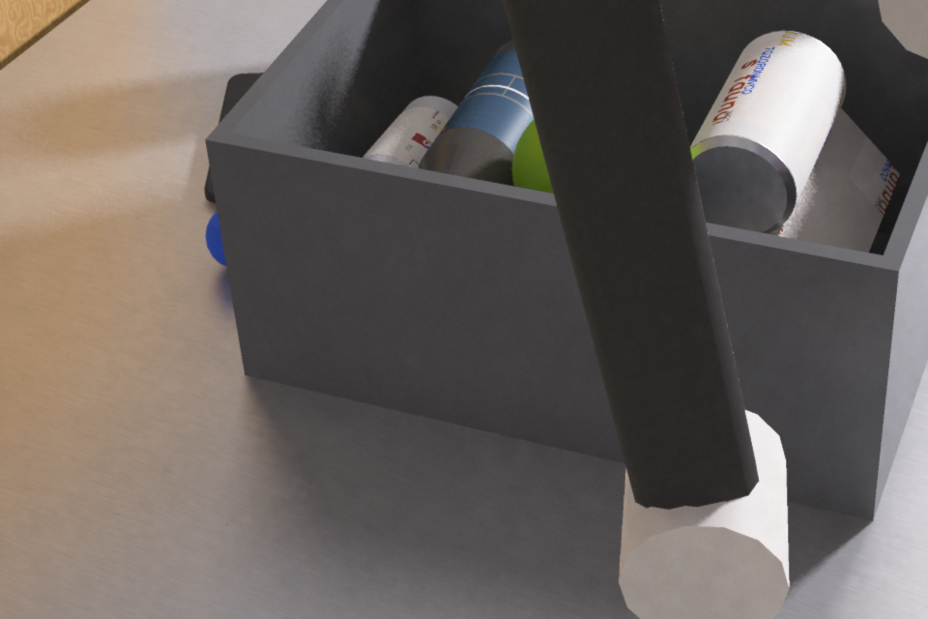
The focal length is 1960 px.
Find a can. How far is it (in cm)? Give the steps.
Location: (767, 131)
Edges: (711, 107), (817, 156)
Apparent span = sqrt((817 - 711)**2 + (156 - 107)**2) = 117 px
Real span ~ 6.5 cm
Depth = focal length * real span / apparent span = 1960 * 6.5 / 117 = 108.9 cm
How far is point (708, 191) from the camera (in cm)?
107.8
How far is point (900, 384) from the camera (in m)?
1.05
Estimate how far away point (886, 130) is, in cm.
119.8
